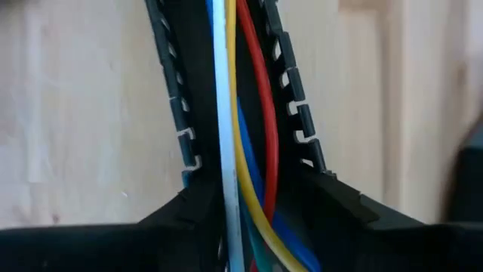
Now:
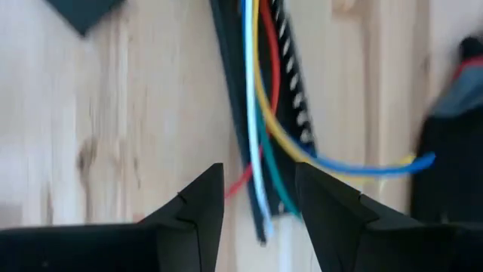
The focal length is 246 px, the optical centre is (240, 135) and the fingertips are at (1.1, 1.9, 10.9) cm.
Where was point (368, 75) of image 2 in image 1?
[386, 88]
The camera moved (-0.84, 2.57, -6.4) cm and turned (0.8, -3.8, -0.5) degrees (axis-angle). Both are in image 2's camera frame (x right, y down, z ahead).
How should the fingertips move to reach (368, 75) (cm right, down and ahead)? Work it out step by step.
Match in image 1: (386, 88)
Lens distortion: small
Corrected for the turn = (386, 88) rotated by (-0.8, 3.8, 0.5) degrees = (409, 91)
Shift in x = 409 - 368 = 41 px
Pixels from centre = 409 - 240 = 169 px
Depth = (focal length × move right - pixels from centre × move ahead) / shift = (246 × (-0.84) - 169 × (-6.4)) / 41 = (-206.64 - (-1081.6)) / 41 = 874.96 / 41 = 21.3 cm
Right of the camera = (x - centre x) × depth / focal length = (368 - 240) × 21.3 / 246 = 11.1 cm
Down from the camera = (y - centre y) × depth / focal length = (75 - 135) × 21.3 / 246 = -5.2 cm
Offset = (right, down, depth) - fingertips = (11.1, -5.2, 21.3) - (1.1, 1.9, 10.9) = (10.0, -7.1, 10.4) cm
If I closed now, would that point be between the fingertips? no
